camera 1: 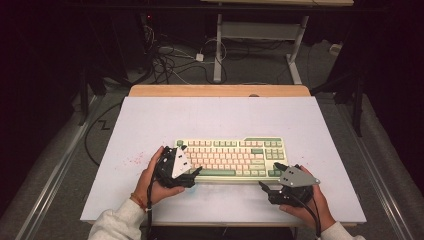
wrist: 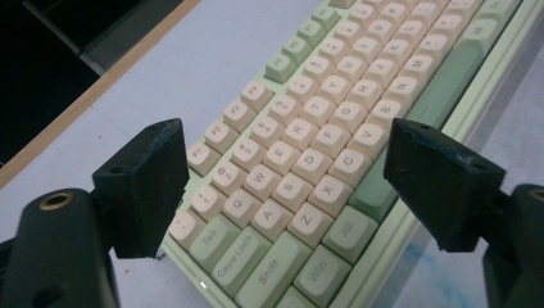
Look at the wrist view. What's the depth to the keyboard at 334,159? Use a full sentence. The keyboard at 334,159 lies at roughly 15.5 cm from the camera.
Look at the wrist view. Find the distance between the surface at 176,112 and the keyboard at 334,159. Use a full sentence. A string stretched from the surface at 176,112 to the keyboard at 334,159 would measure 18.4 cm.
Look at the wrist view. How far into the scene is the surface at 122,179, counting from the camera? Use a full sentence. The surface at 122,179 lies at roughly 7.0 cm from the camera.
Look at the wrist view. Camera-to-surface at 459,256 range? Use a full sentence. The surface at 459,256 appears at a camera distance of 13.1 cm.
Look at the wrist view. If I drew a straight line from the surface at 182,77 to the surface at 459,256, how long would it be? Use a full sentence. The straight-line distance between the surface at 182,77 and the surface at 459,256 is 29.0 cm.
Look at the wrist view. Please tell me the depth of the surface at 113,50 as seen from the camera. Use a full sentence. The distance from the camera to the surface at 113,50 is 143.8 cm.
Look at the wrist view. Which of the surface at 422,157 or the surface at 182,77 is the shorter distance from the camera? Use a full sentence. When the surface at 422,157 and the surface at 182,77 are compared by distance to the camera, the closer is the surface at 422,157.
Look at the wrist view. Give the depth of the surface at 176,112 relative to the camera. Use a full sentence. The camera is separated from the surface at 176,112 by 27.7 cm.
